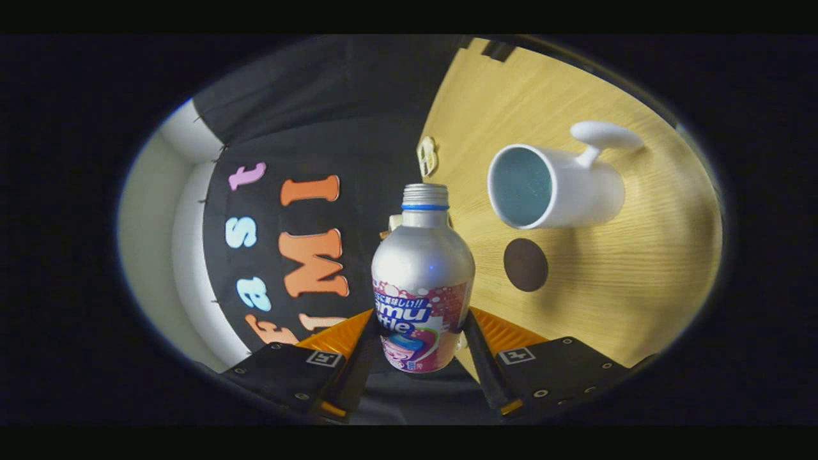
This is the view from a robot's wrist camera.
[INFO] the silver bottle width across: 2.2 in
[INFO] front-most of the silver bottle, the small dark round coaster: The silver bottle
